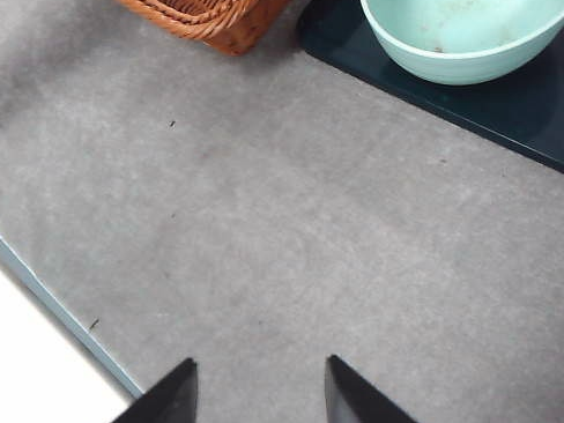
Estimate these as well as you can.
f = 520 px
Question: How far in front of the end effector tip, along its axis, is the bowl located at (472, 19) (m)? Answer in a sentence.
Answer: Along where the gripper points, the separation between its tips and the bowl located at (472, 19) is 0.265 m.

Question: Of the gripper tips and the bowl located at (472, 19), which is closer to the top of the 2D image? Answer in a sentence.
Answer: The bowl located at (472, 19) is nearer the top of the 2D image than the gripper tips.

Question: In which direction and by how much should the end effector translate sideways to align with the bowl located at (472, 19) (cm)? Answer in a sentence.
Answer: To line the gripper up with the bowl located at (472, 19), it needs to move 13.7 cm to the right.

